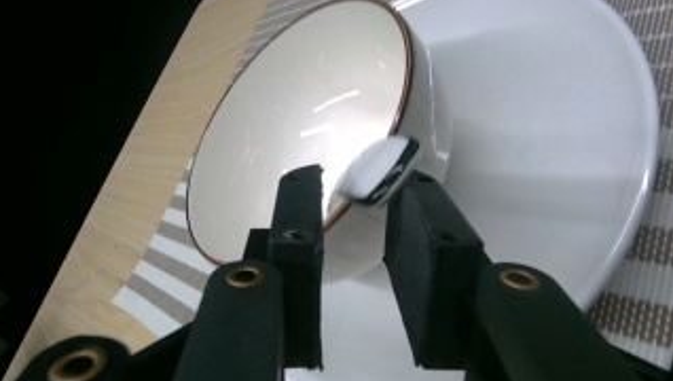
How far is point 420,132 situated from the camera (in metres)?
0.143

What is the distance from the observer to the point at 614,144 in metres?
0.154

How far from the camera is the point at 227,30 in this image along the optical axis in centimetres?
45.3

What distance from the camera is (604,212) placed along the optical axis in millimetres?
146

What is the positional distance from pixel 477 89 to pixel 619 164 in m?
0.073

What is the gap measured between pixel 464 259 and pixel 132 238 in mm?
370

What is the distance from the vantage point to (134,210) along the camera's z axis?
0.413 meters

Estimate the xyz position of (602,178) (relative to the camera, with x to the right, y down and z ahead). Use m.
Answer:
(0.086, -0.004, 0.154)

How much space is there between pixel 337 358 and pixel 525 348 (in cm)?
14.0

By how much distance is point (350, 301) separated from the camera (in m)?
0.201

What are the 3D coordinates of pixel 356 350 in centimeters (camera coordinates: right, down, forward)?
(0.8, 6.3, 18.6)

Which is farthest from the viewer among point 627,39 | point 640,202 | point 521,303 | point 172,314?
point 172,314

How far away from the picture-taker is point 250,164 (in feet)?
0.702

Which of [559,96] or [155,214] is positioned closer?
[559,96]

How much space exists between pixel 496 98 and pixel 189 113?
0.307 m

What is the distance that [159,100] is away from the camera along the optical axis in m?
0.499

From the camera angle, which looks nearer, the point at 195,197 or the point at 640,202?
the point at 640,202
